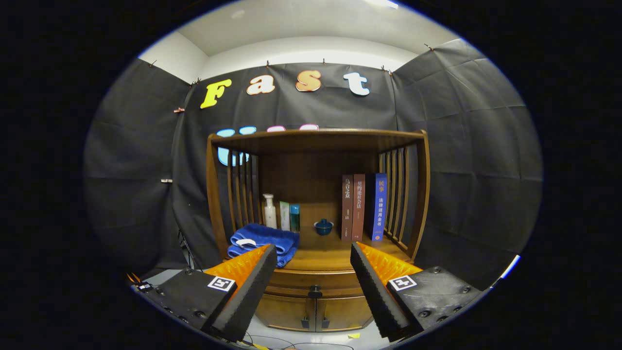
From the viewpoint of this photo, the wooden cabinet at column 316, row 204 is 27.5 inches away.
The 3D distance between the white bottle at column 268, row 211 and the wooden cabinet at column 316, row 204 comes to 8.4 inches.
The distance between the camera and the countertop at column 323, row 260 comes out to 15.8 inches.
